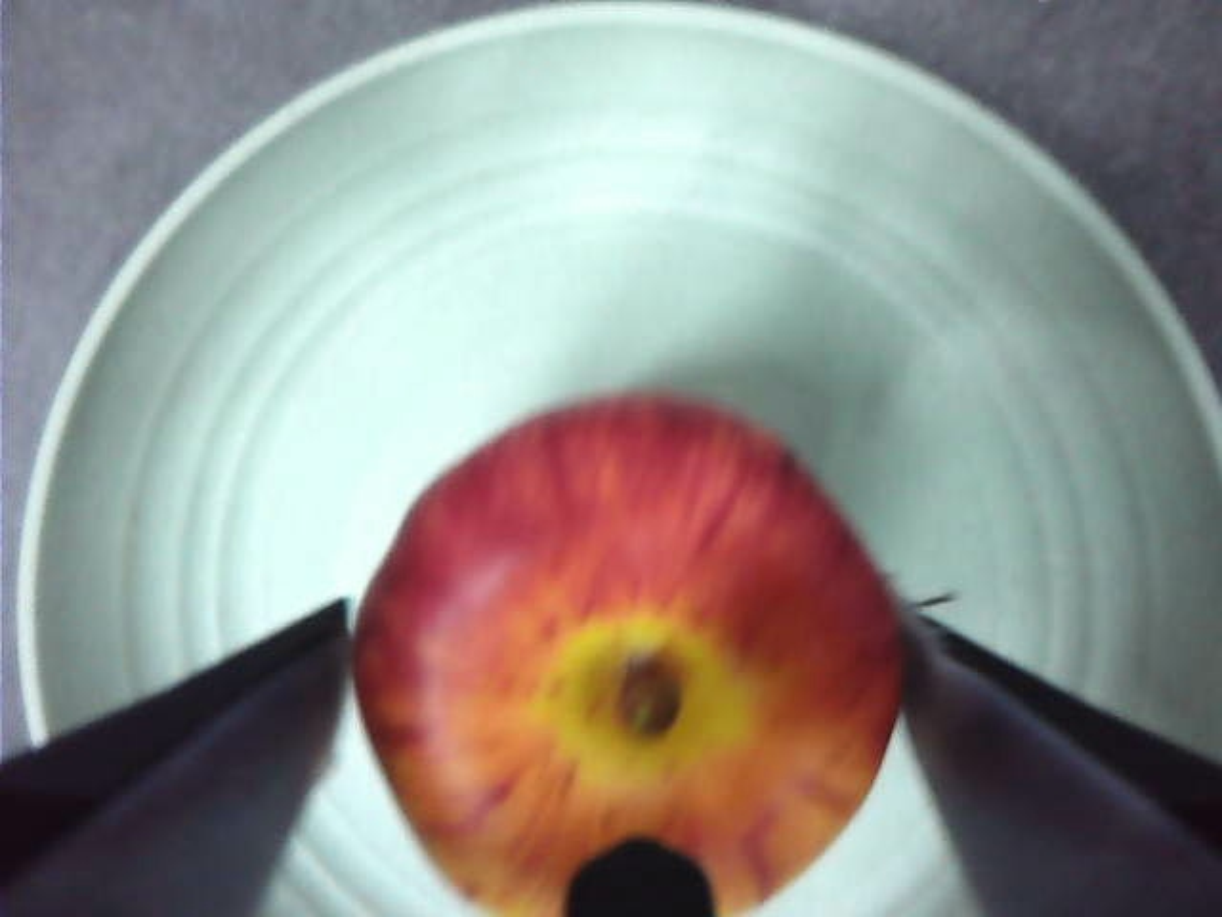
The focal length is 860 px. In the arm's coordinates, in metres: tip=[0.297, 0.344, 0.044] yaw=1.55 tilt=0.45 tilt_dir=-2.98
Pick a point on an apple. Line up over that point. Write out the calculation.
Apple: at (631, 652)
Where the gripper would land: (625, 622)
Error right in the image ≈ 0.004 m
Error up in the image ≈ 0.002 m
Image right, in the arm's axes = (cos(yaw), sin(yaw)) = (cos(1.55), sin(1.55)) = (0.021, 1.000)
Image up, in the arm's axes = (-sin(yaw), cos(yaw)) = (-1.000, 0.021)
Move = error right × image right + error up × image up = 0.004 × (0.021, 1.000) + 0.002 × (-1.000, 0.021) = (-0.002, 0.004) m
New position = tip + move = (0.297, 0.344) + (-0.002, 0.004) = (0.295, 0.348) m
Distance to move = √((-0.002)² + 0.004²) = 0.004 m
Already lined up (within 0.02 m)? 0.004 < 0.02, so yes
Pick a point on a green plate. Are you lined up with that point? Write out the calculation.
Green plate: at (631, 251)
Where the gripper would land: (625, 622)
Error right in the image ≈ -0.001 m
Error up in the image ≈ 0.067 m
Image right, in the arm's axes = (cos(yaw), sin(yaw)) = (cos(1.55), sin(1.55)) = (0.021, 1.000)
Image up, in the arm's axes = (-sin(yaw), cos(yaw)) = (-1.000, 0.021)
Move = error right × image right + error up × image up = -0.001 × (0.021, 1.000) + 0.067 × (-1.000, 0.021) = (-0.067, 0.000) m
New position = tip + move = (0.297, 0.344) + (-0.067, 0.000) = (0.230, 0.344) m
Distance to move = √((-0.067)² + 0.000²) = 0.067 m
Lined up (within 0.02 m)? 0.067 ≥ 0.02, so no
